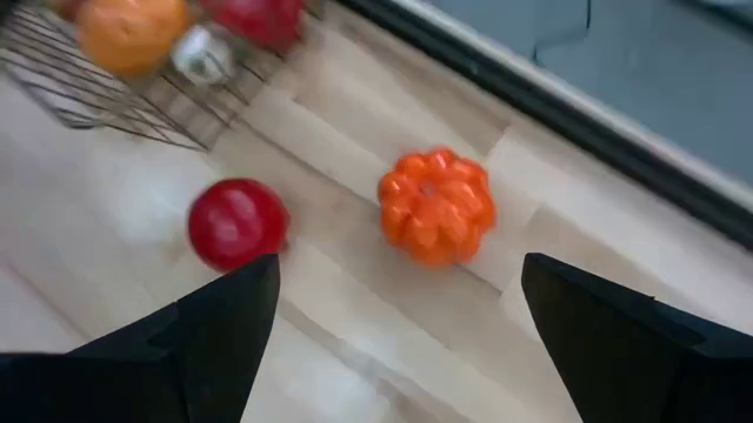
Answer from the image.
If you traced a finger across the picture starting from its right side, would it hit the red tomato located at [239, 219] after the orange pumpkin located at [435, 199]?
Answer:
yes
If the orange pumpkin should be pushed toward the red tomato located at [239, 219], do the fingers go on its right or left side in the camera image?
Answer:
right
